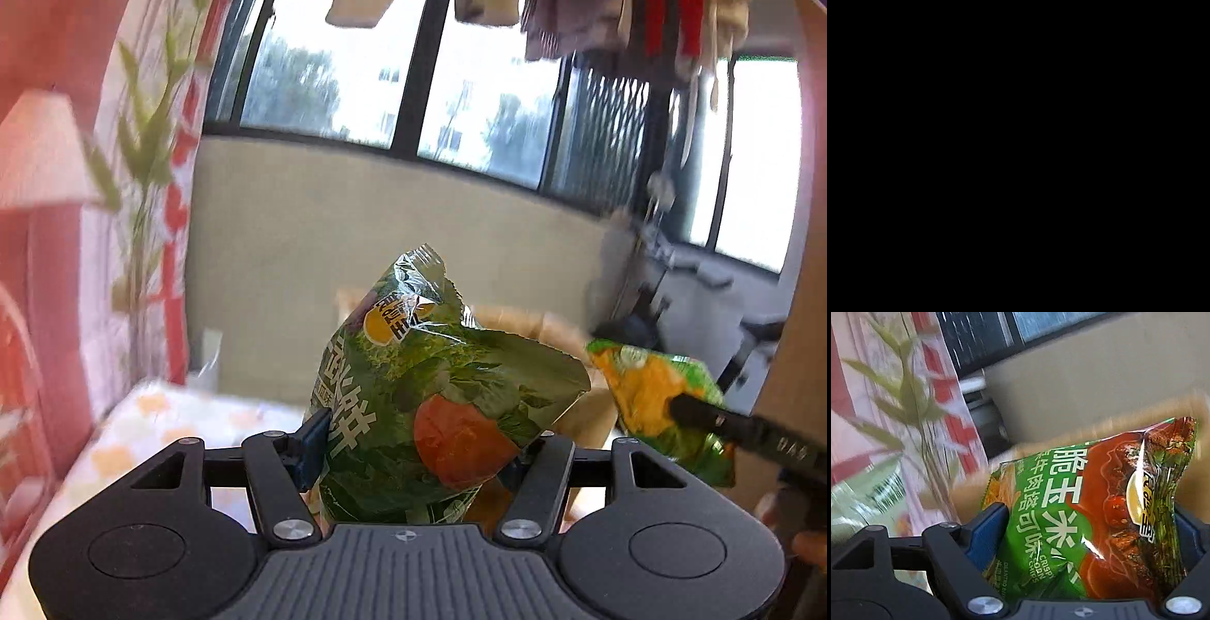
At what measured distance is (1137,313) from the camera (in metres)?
1.320

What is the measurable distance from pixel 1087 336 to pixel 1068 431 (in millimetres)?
460

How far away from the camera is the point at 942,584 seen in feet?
0.238

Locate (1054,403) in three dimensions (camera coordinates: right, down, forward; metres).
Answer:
(0.159, -0.299, 1.582)

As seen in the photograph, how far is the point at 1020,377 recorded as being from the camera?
5.291 ft

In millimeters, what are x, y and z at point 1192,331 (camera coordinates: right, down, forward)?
(733, -581, 1247)

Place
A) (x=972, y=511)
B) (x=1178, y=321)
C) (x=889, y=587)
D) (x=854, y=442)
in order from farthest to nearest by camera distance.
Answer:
1. (x=1178, y=321)
2. (x=854, y=442)
3. (x=972, y=511)
4. (x=889, y=587)

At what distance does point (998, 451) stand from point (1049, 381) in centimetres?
41.3

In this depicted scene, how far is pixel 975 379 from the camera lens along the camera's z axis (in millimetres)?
1591

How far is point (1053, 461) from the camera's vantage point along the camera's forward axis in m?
0.128

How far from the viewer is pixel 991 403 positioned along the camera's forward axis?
1.665 m

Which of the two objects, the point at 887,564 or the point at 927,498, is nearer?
the point at 887,564

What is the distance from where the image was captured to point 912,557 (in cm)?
9.1

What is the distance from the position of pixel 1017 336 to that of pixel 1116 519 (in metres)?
1.736

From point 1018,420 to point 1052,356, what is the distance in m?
0.358

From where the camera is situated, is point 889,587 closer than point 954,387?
Yes

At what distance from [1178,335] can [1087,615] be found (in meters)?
1.512

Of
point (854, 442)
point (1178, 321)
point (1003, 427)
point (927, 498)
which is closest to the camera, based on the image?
point (854, 442)

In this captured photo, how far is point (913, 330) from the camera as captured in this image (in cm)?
86.8

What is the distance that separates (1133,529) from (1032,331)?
5.676 feet

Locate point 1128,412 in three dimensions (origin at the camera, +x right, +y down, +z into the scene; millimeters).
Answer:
(488, -241, 1466)

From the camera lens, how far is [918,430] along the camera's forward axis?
845 mm
